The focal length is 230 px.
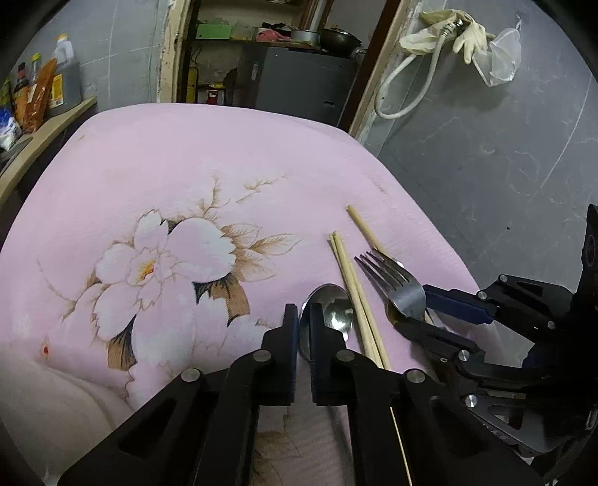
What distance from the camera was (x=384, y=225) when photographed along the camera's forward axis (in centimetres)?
20.2

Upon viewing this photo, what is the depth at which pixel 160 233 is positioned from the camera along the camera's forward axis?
13.6 cm

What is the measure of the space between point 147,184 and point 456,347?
0.26 metres

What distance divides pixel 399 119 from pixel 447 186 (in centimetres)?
34.2

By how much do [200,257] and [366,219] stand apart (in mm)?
144

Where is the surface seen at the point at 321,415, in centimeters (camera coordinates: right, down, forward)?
(1.1, 8.5, 9.8)

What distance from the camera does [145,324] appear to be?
0.324 ft

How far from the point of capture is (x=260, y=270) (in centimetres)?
14.5

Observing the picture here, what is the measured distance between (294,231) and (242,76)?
1.31 meters

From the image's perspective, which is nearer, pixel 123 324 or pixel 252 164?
pixel 123 324

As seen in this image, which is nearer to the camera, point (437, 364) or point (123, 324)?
point (123, 324)

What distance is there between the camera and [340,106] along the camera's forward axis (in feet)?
3.43

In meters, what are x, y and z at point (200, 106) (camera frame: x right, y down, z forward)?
(-0.152, -0.223, 0.274)

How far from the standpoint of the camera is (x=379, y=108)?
2.092ft

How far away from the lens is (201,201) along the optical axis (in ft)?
0.54

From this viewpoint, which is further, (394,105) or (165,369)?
(394,105)

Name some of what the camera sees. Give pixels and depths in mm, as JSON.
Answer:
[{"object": "pink flowered table", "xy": [186, 157], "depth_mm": 192}, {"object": "shiny steel spoon", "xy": [332, 318], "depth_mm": 126}]

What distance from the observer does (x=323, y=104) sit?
100.7 centimetres
